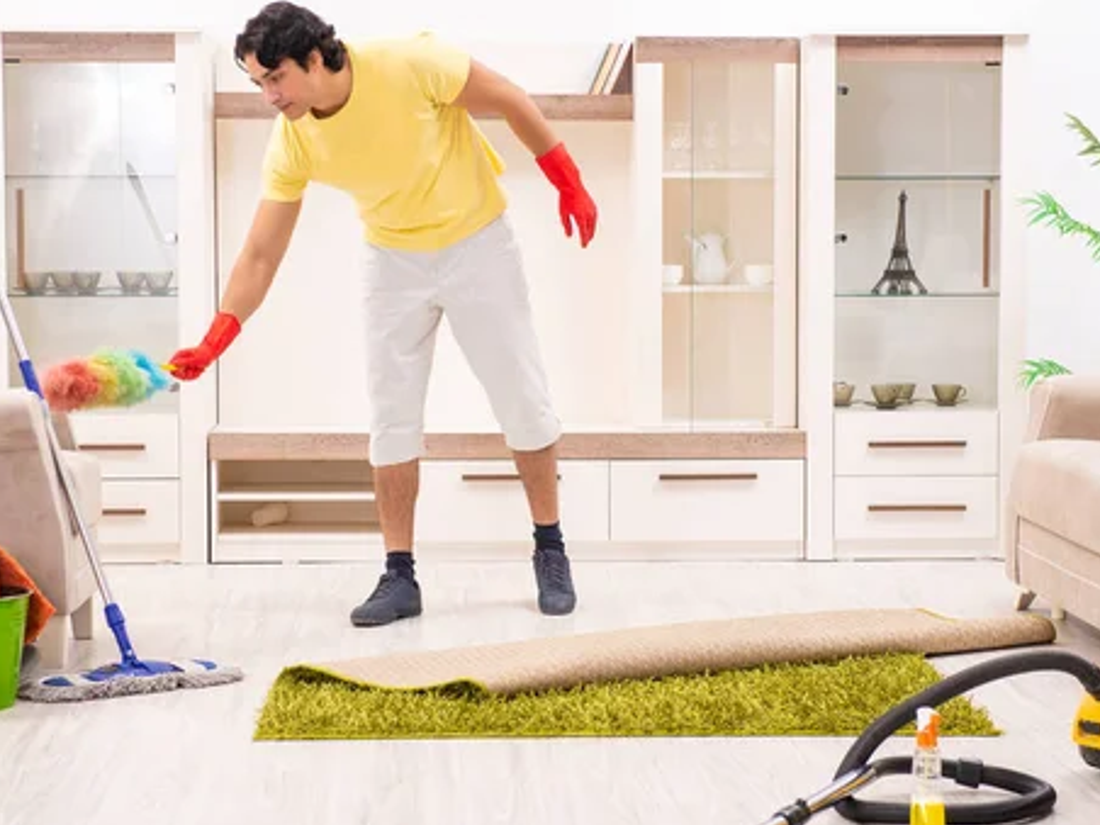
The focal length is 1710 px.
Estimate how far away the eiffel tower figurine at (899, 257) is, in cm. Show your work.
Opposite edges: (900, 190), (922, 296)
Actual size ≈ 31.4 cm
Apparent size = √((922 - 900)² + (296 - 190)²) = 108 px
Distance from the camera = focal length · actual size / apparent size = 1710 · 31.4 / 108 = 497.2 cm
